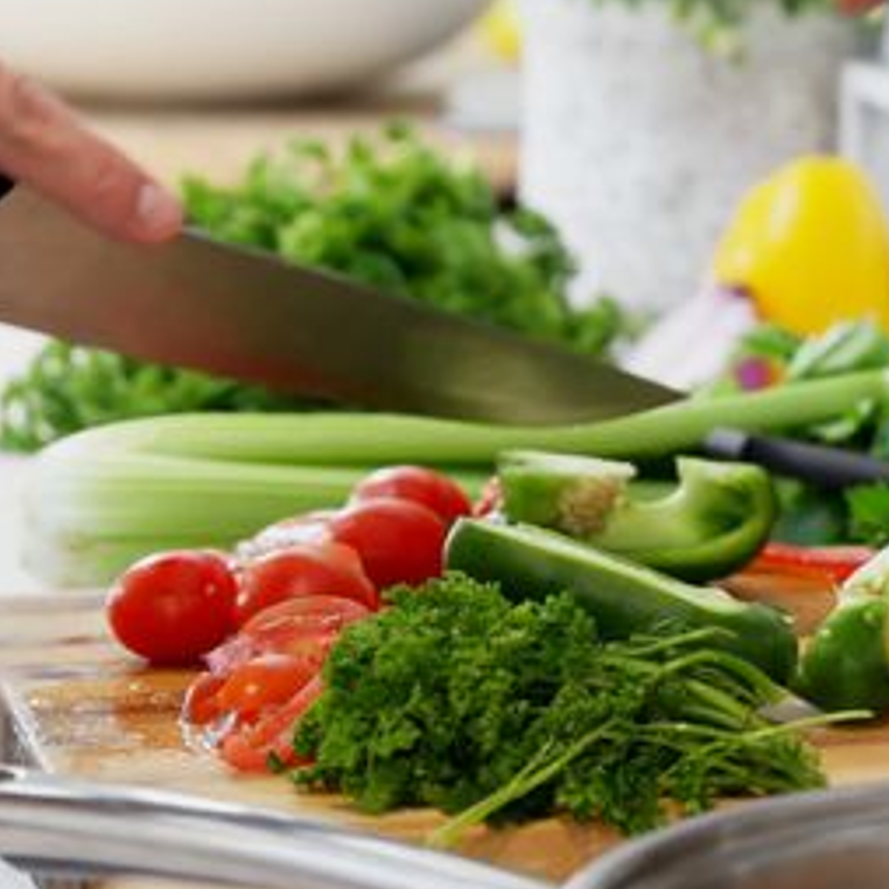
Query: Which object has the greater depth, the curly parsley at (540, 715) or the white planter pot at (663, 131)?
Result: The white planter pot.
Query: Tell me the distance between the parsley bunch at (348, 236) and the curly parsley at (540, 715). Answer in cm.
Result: 60.2 centimetres.
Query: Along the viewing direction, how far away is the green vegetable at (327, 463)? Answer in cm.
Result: 171.4 centimetres.
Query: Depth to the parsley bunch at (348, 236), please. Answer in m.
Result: 1.953 metres.
